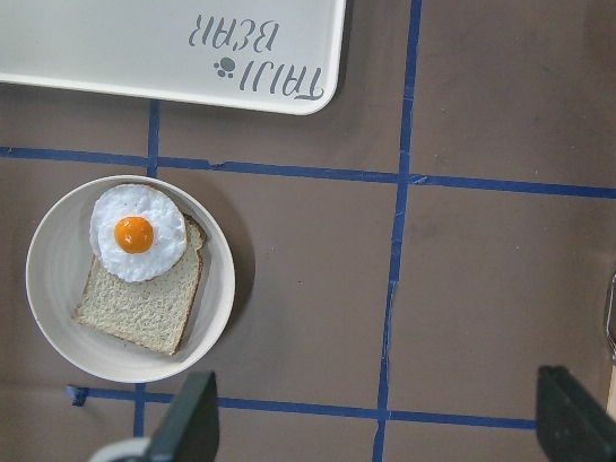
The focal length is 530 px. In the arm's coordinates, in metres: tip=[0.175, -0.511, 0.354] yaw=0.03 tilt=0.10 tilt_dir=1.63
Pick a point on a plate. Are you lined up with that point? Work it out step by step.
Plate: at (59, 252)
Where the gripper would land: (350, 246)
Offset right in the image ~ -0.282 m
Offset up in the image ~ 0.001 m
Image right, in the arm's axes = (cos(yaw), sin(yaw)) = (cos(0.03), sin(0.03)) = (1.000, 0.030)
Image up, in the arm's axes = (-sin(yaw), cos(yaw)) = (-0.030, 1.000)
Move = offset right * image right + offset up * image up = -0.282 * (1.000, 0.030) + 0.001 * (-0.030, 1.000) = (-0.282, -0.007) m
New position = tip + move = (0.175, -0.511) + (-0.282, -0.007) = (-0.107, -0.518) m
Distance to move = sqrt((-0.282)**2 + (-0.007)**2) = 0.282 m
Lined up (within 0.02 m)? 0.282 >= 0.02, so no
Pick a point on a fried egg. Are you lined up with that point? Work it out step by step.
Fried egg: at (137, 233)
Where the gripper would land: (350, 246)
Offset right in the image ~ -0.194 m
Offset up in the image ~ 0.021 m
Image right, in the arm's axes = (cos(yaw), sin(yaw)) = (cos(0.03), sin(0.03)) = (1.000, 0.030)
Image up, in the arm's axes = (-sin(yaw), cos(yaw)) = (-0.030, 1.000)
Move = offset right * image right + offset up * image up = -0.194 * (1.000, 0.030) + 0.021 * (-0.030, 1.000) = (-0.195, 0.015) m
New position = tip + move = (0.175, -0.511) + (-0.195, 0.015) = (-0.020, -0.496) m
Distance to move = sqrt((-0.195)**2 + 0.015**2) = 0.196 m
Lined up (within 0.02 m)? 0.196 >= 0.02, so no
